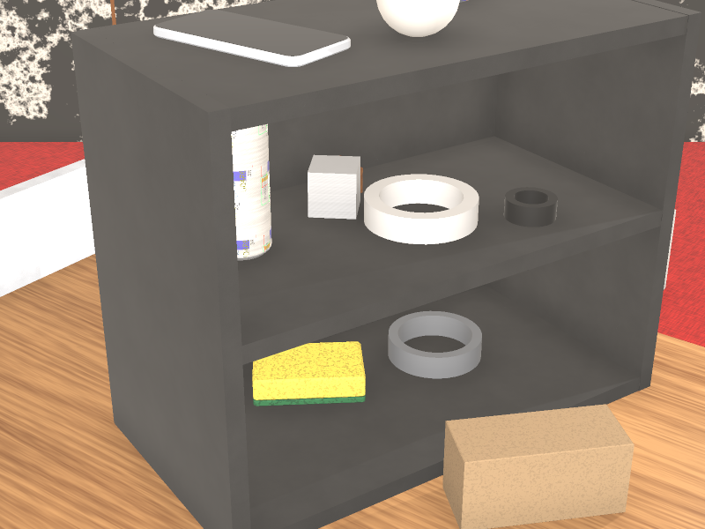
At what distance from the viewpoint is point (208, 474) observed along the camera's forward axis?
908mm

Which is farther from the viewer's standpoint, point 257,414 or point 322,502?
point 257,414

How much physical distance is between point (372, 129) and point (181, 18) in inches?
10.45

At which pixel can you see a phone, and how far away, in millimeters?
(253, 37), 876 millimeters

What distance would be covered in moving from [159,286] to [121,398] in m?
0.198

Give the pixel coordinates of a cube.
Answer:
(334,187)

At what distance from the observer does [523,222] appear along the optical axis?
3.336 ft

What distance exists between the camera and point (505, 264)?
0.957 metres

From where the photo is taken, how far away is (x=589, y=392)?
110.6 cm

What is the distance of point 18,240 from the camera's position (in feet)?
4.318

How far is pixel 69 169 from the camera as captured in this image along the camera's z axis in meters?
1.359

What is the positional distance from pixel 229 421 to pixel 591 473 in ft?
1.016

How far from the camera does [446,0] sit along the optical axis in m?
0.873

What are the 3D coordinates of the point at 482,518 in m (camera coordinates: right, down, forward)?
(0.108, 0.211, 0.943)

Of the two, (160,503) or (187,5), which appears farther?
(187,5)

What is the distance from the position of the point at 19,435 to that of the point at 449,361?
41.7 cm

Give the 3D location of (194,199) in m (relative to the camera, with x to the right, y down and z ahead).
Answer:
(-0.111, -0.045, 0.795)

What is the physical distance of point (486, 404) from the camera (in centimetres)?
108.8

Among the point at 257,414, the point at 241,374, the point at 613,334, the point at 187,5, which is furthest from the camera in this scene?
the point at 187,5
